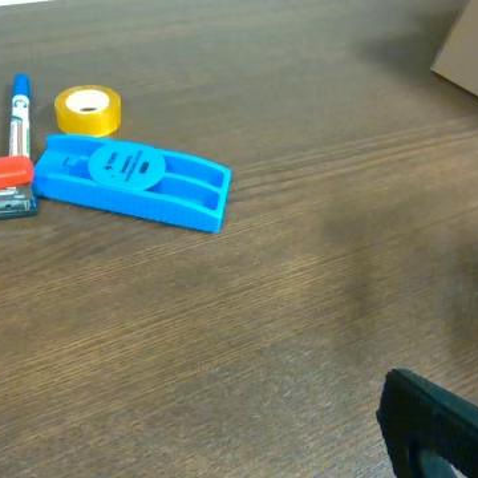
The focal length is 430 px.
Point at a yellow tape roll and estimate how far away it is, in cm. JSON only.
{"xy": [88, 105], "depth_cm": 35.9}
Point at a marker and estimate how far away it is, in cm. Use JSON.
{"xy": [20, 104], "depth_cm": 36.2}
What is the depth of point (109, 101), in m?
0.37
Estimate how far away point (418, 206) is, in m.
0.34
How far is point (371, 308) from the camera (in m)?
0.27
